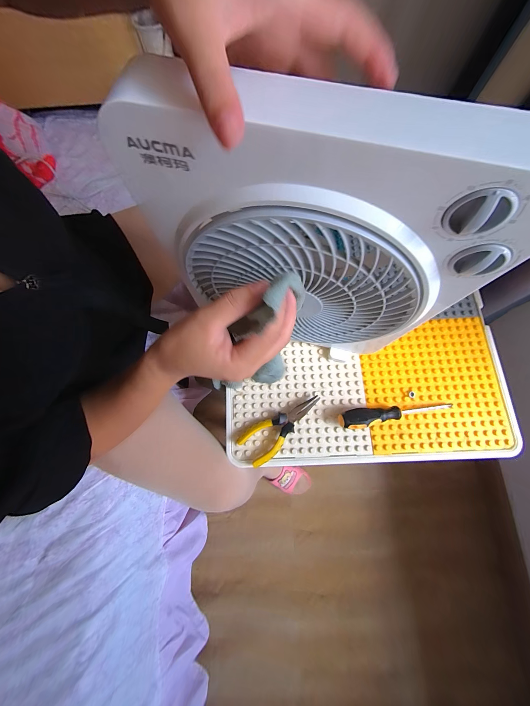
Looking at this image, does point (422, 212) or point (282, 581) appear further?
point (282, 581)

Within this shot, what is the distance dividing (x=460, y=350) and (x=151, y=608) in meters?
0.78

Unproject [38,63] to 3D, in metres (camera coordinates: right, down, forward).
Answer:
(-0.496, -0.636, 0.534)

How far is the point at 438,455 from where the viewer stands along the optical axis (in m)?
0.41

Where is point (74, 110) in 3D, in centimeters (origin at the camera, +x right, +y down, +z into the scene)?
(-51.4, -65.5, 65.4)

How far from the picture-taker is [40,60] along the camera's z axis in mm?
528

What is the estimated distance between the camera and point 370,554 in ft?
2.34

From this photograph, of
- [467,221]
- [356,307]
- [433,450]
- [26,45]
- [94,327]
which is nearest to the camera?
[467,221]

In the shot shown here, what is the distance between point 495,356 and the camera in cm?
45.7

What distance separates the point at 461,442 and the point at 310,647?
2.478 feet

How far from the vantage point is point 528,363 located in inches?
24.77

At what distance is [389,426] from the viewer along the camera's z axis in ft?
1.40

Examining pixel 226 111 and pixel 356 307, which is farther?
pixel 356 307

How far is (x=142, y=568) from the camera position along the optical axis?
455 mm

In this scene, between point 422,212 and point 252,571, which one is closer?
point 422,212

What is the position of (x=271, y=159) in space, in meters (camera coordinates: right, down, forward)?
(0.004, -0.122, 0.154)

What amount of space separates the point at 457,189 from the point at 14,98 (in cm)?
99.2

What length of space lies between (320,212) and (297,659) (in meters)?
1.04

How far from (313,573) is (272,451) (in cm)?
58.5

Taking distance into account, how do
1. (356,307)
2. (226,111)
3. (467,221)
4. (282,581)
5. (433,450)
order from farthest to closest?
(282,581) → (433,450) → (356,307) → (467,221) → (226,111)

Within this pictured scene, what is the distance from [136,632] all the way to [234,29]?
759 mm

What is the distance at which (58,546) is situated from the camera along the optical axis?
42.3cm

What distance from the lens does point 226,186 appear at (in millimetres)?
181
